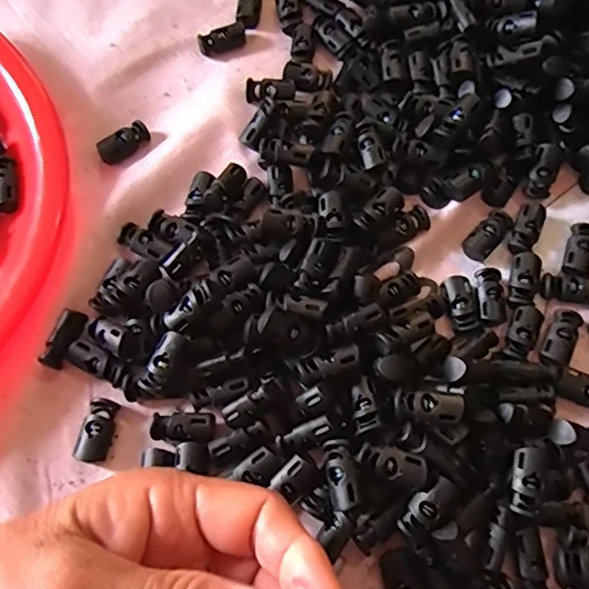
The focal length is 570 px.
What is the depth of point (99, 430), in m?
0.243
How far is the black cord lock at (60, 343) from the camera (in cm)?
25.4
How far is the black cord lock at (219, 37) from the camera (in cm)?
32.2
